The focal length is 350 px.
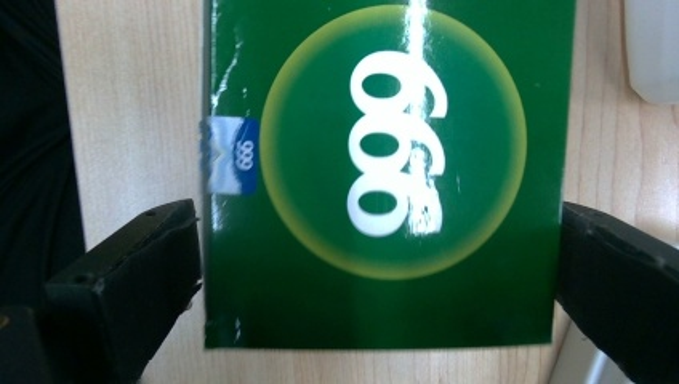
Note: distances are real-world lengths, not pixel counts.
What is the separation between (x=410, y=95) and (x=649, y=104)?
0.148 metres

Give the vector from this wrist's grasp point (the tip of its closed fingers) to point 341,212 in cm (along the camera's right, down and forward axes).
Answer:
(-0.8, -0.2, -4.2)

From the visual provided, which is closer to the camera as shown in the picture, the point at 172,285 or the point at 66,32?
the point at 172,285

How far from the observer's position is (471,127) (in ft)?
0.230

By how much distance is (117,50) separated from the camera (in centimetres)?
13.5

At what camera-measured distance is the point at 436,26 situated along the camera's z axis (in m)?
0.068

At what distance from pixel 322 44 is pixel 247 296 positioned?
5.2cm

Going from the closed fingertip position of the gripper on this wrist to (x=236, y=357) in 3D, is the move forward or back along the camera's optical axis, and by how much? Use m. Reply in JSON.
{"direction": "forward", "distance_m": 0.035}

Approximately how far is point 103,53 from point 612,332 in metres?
0.180

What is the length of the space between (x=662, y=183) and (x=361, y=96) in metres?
0.165

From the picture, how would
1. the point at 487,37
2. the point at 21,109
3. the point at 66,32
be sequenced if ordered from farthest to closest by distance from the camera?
the point at 21,109
the point at 66,32
the point at 487,37

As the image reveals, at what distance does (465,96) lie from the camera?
0.228 feet

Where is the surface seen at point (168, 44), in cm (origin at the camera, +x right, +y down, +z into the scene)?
(-6.7, -5.8, 13.6)

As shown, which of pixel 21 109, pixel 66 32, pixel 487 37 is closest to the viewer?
pixel 487 37

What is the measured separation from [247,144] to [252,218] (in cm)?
1.5

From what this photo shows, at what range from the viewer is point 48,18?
0.240 metres

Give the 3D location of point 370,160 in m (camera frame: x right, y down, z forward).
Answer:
(0.006, -0.006, 0.069)

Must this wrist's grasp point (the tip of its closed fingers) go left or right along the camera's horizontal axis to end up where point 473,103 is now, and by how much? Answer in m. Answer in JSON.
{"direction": "right", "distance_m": 0.018}

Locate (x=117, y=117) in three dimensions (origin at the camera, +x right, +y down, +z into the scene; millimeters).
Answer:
(-88, -29, 137)

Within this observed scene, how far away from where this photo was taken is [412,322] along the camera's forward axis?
73 millimetres

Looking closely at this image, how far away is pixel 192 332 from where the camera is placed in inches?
5.72

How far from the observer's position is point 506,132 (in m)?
0.071

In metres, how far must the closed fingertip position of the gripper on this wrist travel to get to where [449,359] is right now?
0.089

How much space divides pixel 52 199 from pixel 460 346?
0.900 ft

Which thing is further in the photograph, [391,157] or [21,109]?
[21,109]

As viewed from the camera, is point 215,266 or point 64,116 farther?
point 64,116

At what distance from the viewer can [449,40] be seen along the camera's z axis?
0.224ft
